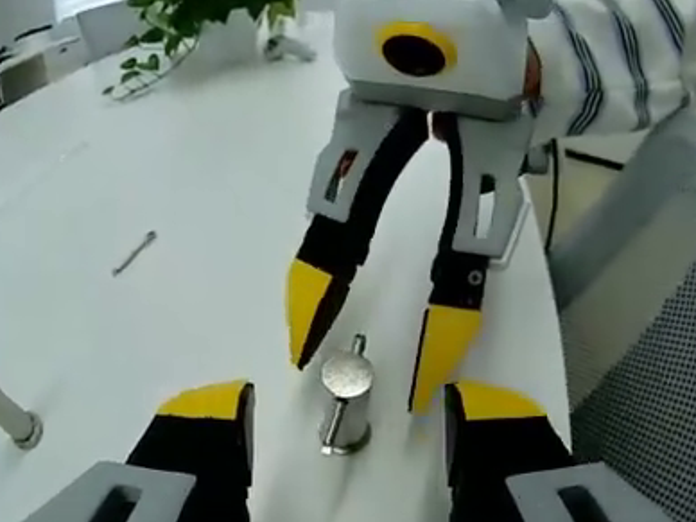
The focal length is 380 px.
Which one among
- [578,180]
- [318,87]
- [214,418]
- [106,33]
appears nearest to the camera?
[214,418]

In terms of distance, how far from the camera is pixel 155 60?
1.806 feet

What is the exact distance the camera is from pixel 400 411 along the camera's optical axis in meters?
0.19

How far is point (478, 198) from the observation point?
14.8 cm

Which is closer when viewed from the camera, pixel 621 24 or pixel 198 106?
pixel 621 24

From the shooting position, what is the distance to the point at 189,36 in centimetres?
58.1

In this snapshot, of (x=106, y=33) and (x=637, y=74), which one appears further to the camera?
(x=106, y=33)

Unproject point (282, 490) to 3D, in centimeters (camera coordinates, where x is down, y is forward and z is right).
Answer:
(11.1, 15.6, -3.0)

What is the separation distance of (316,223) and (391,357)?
9.5 cm

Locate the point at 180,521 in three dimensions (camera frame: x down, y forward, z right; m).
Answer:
(0.045, 0.049, -0.028)

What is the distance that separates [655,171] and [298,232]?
0.909 ft

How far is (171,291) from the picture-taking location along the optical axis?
247 mm

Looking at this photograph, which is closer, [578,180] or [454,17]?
[454,17]

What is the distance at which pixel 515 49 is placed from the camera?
112 mm

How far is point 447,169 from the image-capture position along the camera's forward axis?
38.4 centimetres

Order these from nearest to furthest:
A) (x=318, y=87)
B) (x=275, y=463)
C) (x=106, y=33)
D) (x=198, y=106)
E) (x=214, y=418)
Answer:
(x=214, y=418) → (x=275, y=463) → (x=198, y=106) → (x=318, y=87) → (x=106, y=33)

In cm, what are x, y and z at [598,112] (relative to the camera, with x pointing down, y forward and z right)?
(-8.4, 17.7, 14.9)

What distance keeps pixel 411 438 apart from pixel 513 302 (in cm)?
12.4

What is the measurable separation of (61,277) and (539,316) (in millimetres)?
363

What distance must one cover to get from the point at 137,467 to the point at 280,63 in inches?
31.69

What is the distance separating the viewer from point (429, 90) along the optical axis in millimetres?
136

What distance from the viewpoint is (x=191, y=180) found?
1.167 ft

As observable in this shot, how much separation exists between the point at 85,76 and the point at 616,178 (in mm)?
1176
